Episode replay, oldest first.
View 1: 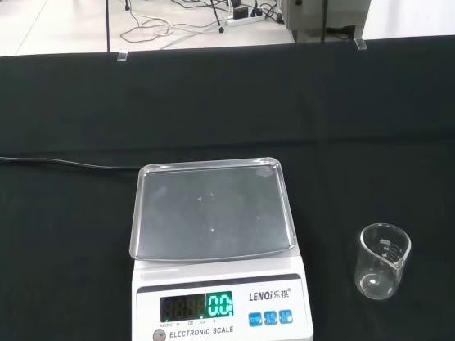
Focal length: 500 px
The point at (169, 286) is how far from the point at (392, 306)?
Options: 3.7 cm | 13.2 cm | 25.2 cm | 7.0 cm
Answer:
25.2 cm
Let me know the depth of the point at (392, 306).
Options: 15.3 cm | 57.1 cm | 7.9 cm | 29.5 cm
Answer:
57.1 cm
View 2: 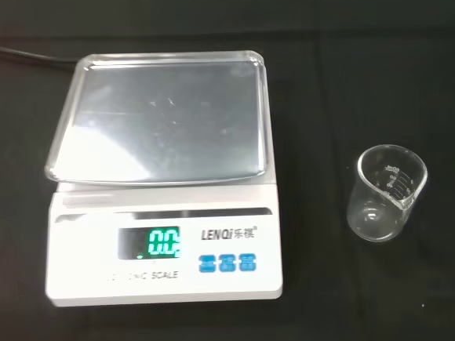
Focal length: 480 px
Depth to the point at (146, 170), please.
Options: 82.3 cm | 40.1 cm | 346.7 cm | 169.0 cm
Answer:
40.1 cm
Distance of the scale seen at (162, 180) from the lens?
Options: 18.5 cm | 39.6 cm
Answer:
39.6 cm
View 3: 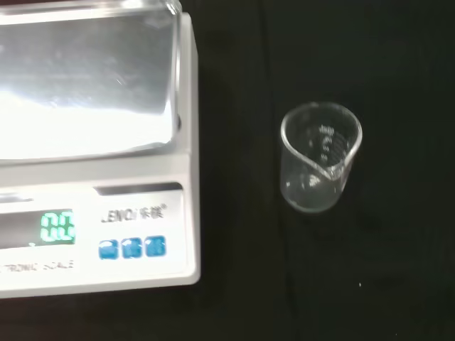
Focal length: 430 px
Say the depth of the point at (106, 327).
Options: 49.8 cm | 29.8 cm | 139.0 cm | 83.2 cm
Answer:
29.8 cm
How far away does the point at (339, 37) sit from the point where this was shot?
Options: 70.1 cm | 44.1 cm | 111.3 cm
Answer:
44.1 cm
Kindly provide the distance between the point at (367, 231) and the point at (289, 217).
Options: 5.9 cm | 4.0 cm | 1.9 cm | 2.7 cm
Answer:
5.9 cm
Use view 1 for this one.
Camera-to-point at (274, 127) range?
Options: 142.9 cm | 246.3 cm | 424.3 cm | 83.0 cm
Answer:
83.0 cm
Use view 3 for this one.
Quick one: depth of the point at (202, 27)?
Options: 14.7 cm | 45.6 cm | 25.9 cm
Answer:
45.6 cm
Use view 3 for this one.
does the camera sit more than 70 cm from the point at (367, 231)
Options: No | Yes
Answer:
No
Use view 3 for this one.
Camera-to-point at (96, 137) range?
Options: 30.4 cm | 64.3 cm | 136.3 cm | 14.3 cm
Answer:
30.4 cm
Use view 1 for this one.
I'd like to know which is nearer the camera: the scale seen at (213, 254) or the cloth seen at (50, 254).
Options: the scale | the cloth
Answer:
the scale
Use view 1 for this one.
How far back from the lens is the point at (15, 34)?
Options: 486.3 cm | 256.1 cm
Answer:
256.1 cm
